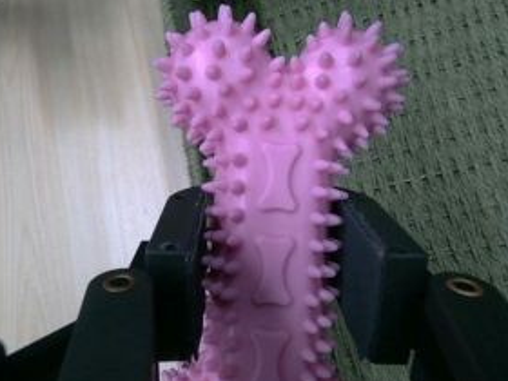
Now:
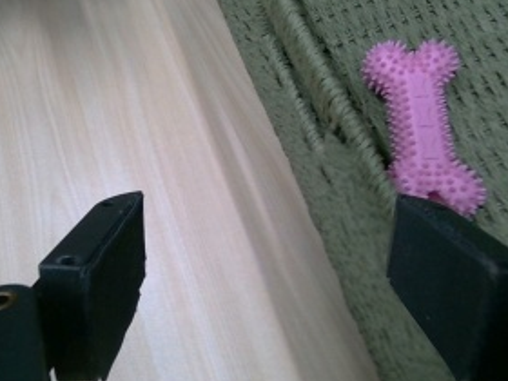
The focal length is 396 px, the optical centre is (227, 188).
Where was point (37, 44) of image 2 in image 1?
[25, 72]
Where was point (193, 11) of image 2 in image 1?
[170, 53]
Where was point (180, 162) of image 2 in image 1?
[137, 211]
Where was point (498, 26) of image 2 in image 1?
[465, 106]
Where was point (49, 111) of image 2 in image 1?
[29, 143]
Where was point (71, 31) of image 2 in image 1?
[57, 62]
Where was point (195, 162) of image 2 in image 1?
[149, 213]
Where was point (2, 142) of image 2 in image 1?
out of view
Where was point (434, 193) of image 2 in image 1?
hidden
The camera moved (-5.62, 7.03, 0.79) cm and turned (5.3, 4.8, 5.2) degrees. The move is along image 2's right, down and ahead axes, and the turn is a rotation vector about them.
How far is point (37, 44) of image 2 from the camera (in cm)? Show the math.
In image 1: (25, 72)
Lens distortion: small
Without the rotation = (25, 72) rotated by (-5.3, -4.8, -5.2) degrees = (-22, 127)
Parallax in y = 127 - 44 = 83 px
Pixels from centre = 127 - 188 = -61 px
Depth = (focal length · move down - pixels from centre · move ahead) / parallax = (396 · 7.03 - (-61) · 0.79) / 83 = (2783.88 - (-48.19)) / 83 = 2832.07 / 83 = 34.1 cm
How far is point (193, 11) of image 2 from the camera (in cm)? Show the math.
In image 1: (170, 53)
Lens distortion: small
Without the rotation = (170, 53) rotated by (-5.3, -4.8, -5.2) degrees = (127, 98)
Parallax in y = 98 - 11 = 87 px
Pixels from centre = 98 - 188 = -90 px
Depth = (focal length · move down - pixels from centre · move ahead) / parallax = (396 · 7.03 - (-90) · 0.79) / 87 = (2783.88 - (-71.1)) / 87 = 2854.98 / 87 = 32.8 cm
